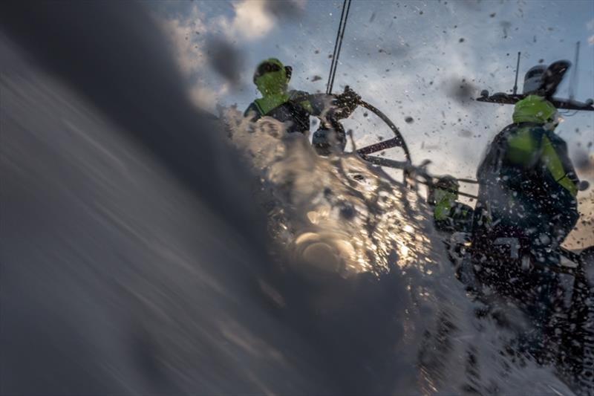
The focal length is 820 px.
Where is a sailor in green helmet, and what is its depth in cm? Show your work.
Pixel: (518, 215)
Endpoints: (523, 99), (527, 347)
Size in the image = sqrt((527 - 523)^2 + (347 - 99)^2) = 248 px
Physical size ≈ 147.0 cm
Depth = focal length * physical size / size in the image = 820 * 147.0 / 248 = 486.0 cm
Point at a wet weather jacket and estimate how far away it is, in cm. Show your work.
Pixel: (527, 188)
Endpoints: (521, 122), (537, 259)
Size in the image = sqrt((537 - 521)^2 + (259 - 122)^2) = 138 px
Physical size ≈ 81.8 cm
Depth = focal length * physical size / size in the image = 820 * 81.8 / 138 = 486.1 cm
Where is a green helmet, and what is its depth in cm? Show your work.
Pixel: (534, 111)
Endpoints: (514, 110), (556, 111)
Size in the image = sqrt((556 - 514)^2 + (111 - 110)^2) = 42 px
Physical size ≈ 25.6 cm
Depth = focal length * physical size / size in the image = 820 * 25.6 / 42 = 499.8 cm
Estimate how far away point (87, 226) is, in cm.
283.4
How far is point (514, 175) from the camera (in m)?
4.891
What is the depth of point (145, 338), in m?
2.676
